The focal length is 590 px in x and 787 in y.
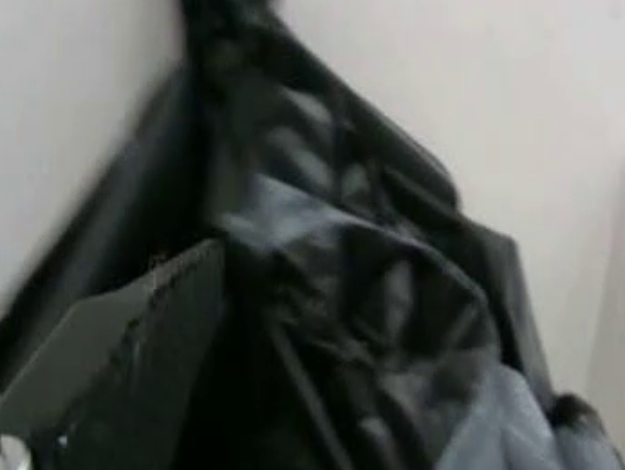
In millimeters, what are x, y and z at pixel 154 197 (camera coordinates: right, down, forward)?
(-79, -14, 319)

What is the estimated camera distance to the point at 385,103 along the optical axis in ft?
1.439

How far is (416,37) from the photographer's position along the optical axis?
44.5 centimetres

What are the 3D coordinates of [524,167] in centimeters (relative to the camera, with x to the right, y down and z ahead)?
(20.3, -4.8, 53.7)

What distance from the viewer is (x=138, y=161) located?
1.044 feet

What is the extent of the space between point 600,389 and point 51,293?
2.016ft

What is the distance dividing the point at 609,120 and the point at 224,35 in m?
0.460

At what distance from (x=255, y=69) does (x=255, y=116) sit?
2.6 cm

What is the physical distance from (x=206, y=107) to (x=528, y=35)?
1.060 ft

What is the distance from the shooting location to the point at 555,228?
0.578 meters

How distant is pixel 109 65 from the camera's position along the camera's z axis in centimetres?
33.5

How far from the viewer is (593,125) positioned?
590 millimetres

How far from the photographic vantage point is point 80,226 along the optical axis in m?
0.321

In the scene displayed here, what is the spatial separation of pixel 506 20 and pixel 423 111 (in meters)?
0.111

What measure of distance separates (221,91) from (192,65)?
0.018m

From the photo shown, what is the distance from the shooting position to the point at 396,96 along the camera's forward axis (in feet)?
1.455

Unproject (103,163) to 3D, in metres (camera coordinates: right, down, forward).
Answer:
(-0.111, -0.029, 0.340)

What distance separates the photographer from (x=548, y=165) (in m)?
0.556
